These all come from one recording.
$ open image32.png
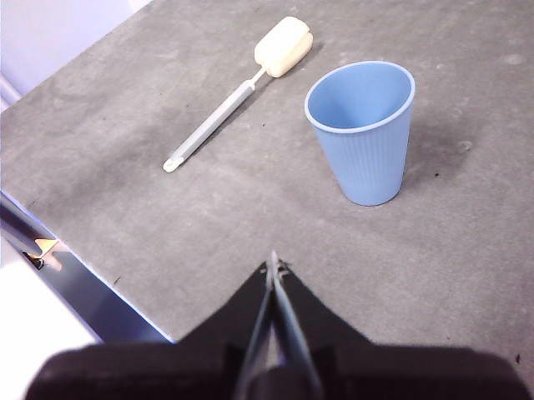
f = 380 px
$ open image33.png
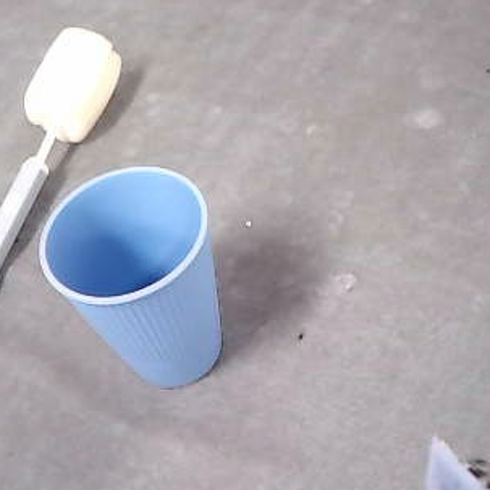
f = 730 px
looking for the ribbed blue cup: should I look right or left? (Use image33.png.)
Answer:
left
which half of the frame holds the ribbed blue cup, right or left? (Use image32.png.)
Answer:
right
